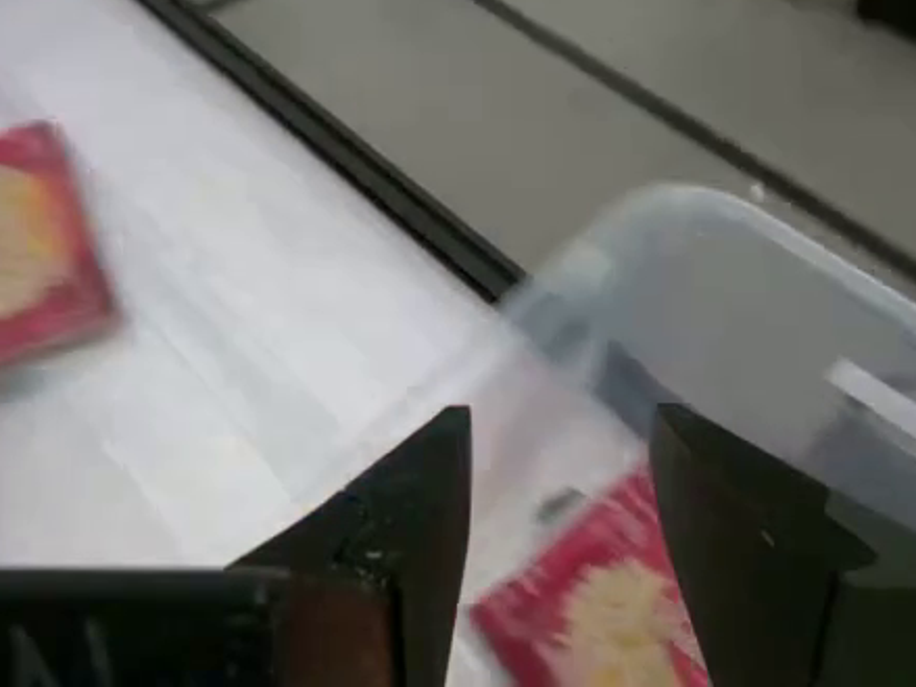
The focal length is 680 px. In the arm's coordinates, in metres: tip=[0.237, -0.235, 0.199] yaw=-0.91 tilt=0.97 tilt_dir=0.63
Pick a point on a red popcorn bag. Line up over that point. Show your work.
Red popcorn bag: at (585, 623)
Spot straight below the gripper: (505, 630)
Error right in the picture ≈ 0.029 m
Error up in the picture ≈ 0.001 m
Picture right, in the arm's axes = (cos(yaw), sin(yaw)) = (cos(-0.91), sin(-0.91)) = (0.614, -0.790)
Picture up, in the arm's axes = (-sin(yaw), cos(yaw)) = (0.790, 0.614)
Move = error right * picture right + error up * picture up = 0.029 * (0.614, -0.790) + 0.001 * (0.790, 0.614) = (0.019, -0.022) m
Target = tip + move = (0.237, -0.235) + (0.019, -0.022) = (0.256, -0.257) m
Length of the move = sqrt(0.019^2 + (-0.022)^2) = 0.029 m
Lined up to begin with (within 0.02 m)? 0.029 >= 0.02, so no
